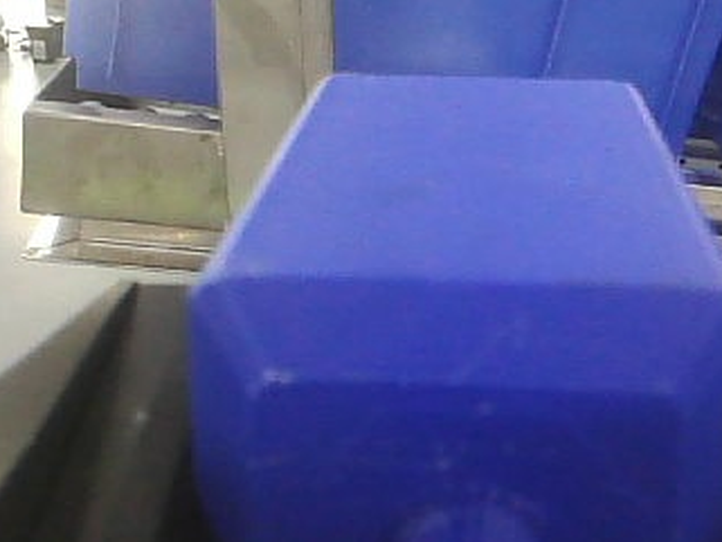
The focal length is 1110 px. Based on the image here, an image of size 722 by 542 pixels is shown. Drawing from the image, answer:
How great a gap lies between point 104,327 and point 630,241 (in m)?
0.048

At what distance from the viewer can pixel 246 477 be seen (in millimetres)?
83

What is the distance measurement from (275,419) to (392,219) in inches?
0.77

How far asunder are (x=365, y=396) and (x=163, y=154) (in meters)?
0.606

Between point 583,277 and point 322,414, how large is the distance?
2.1 cm

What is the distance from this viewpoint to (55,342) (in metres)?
0.103

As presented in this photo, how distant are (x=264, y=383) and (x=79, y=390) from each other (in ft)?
0.073

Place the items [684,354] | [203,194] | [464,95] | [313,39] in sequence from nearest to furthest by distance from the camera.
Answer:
[684,354], [464,95], [313,39], [203,194]

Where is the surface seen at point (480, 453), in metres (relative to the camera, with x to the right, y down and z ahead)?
(0.008, 0.013, 0.080)

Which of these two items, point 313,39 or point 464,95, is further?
point 313,39

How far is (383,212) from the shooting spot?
0.091 metres

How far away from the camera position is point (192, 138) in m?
0.663

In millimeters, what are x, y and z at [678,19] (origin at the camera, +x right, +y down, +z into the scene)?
(217, -172, 739)

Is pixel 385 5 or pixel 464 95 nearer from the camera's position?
pixel 464 95

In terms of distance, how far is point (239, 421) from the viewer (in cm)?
8.1

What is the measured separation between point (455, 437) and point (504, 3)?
0.671 meters

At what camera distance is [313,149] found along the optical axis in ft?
0.342

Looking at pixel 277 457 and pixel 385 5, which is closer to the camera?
pixel 277 457

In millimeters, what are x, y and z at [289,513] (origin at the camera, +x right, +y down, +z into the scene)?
(-5, 17, 84)

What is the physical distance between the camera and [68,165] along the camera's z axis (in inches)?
26.44

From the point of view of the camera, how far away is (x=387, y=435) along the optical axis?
8.0 cm

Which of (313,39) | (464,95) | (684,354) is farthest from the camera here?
(313,39)

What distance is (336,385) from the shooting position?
0.259 feet
